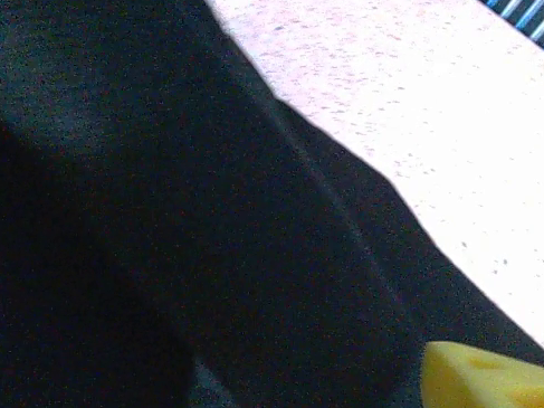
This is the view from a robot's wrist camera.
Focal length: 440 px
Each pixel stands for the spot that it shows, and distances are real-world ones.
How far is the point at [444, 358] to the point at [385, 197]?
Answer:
I get 15.8 cm.
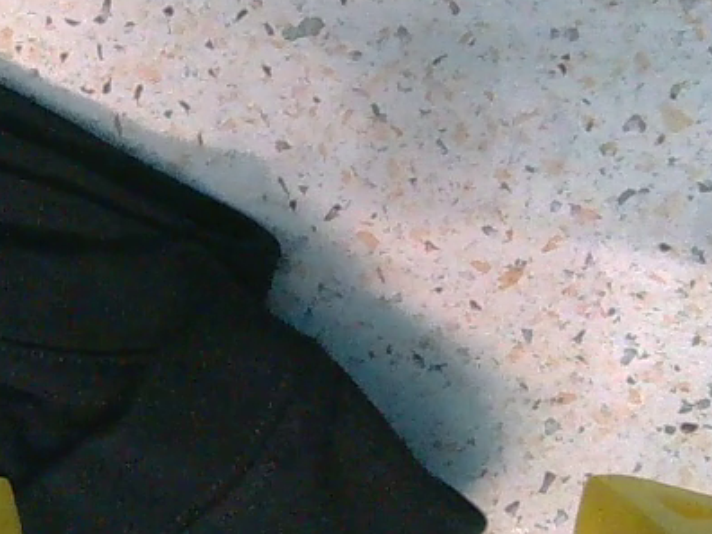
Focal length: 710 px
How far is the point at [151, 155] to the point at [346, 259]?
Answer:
I get 4.3 cm.
